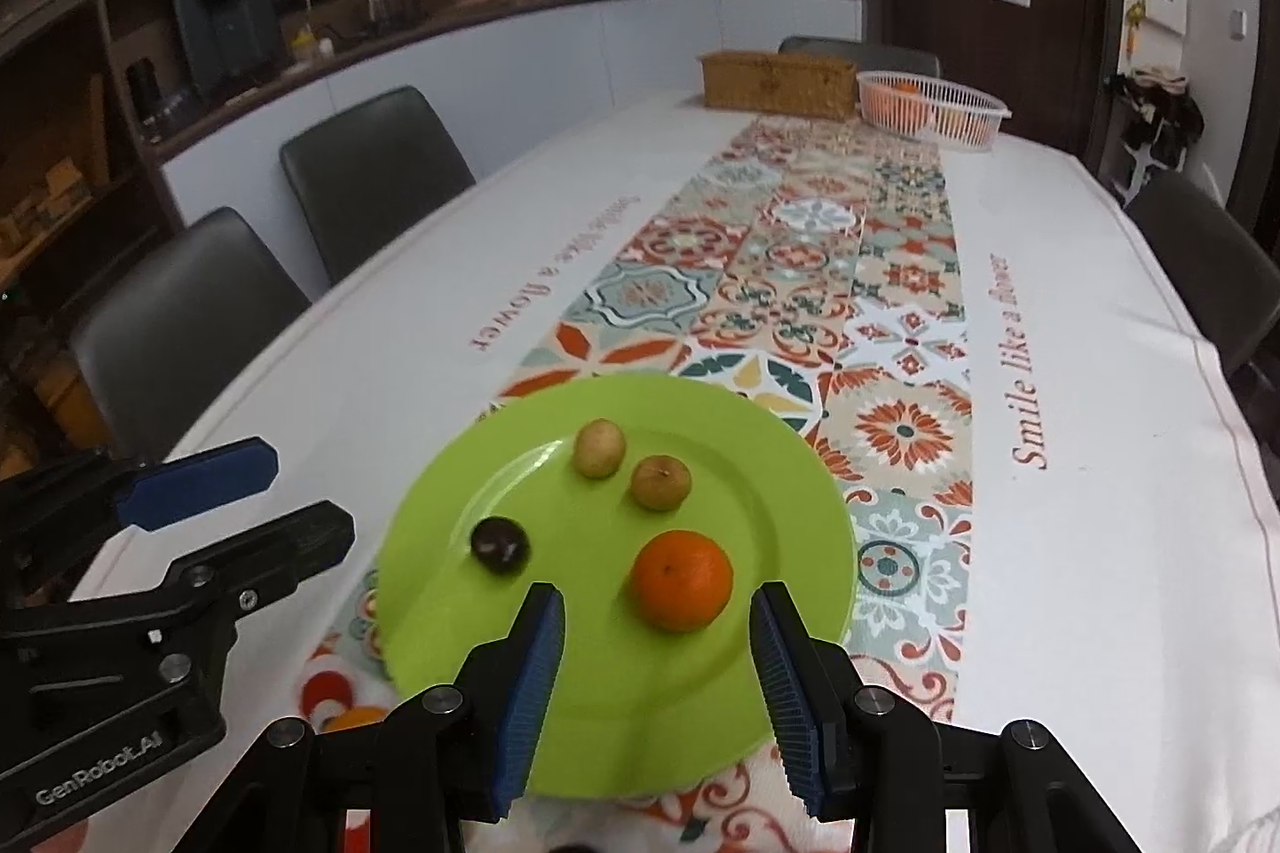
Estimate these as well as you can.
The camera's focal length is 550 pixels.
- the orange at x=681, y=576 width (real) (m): 0.039
